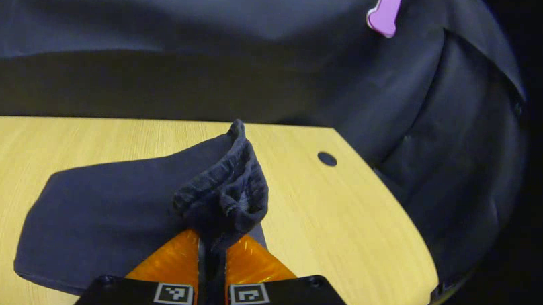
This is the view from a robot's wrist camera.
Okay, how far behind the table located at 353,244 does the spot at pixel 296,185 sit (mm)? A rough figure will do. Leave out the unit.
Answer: 77
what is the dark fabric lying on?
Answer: a light wood tabletop
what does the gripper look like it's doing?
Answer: it seems to be folding or picking up a piece of dark clothing.
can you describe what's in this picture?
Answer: a gripper with orange fingers is holding a bunched-up part of a dark piece of fabric that's spread on a light wood surface. behind and to the right there's a large black covering, with a small purple thing near the top. the wood surface also has a small dark round spot on it.
